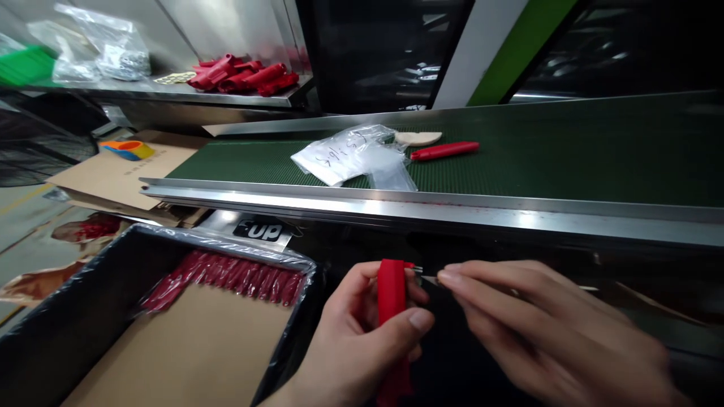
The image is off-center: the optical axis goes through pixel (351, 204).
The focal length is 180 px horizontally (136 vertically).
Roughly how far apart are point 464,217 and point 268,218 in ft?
1.926

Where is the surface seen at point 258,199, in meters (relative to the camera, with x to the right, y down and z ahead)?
(-0.206, -0.014, 0.397)

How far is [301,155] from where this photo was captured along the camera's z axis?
0.436m

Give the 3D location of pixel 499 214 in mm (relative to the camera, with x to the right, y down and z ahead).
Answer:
(219, 20, 266)

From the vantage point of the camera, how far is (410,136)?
39.7cm

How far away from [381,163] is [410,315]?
33.5 cm

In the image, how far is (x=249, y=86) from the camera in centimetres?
40.4

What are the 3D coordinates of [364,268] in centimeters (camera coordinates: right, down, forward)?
(1.1, 7.1, 14.9)

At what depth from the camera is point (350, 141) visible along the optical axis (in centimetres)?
42.1

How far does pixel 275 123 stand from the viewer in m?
0.606

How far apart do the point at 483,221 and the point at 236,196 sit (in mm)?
490

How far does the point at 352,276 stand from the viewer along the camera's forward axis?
0.488 feet

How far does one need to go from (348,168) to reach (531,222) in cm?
31.6

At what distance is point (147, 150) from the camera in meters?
0.730

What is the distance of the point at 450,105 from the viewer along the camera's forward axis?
22.03 inches

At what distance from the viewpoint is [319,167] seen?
0.396 meters
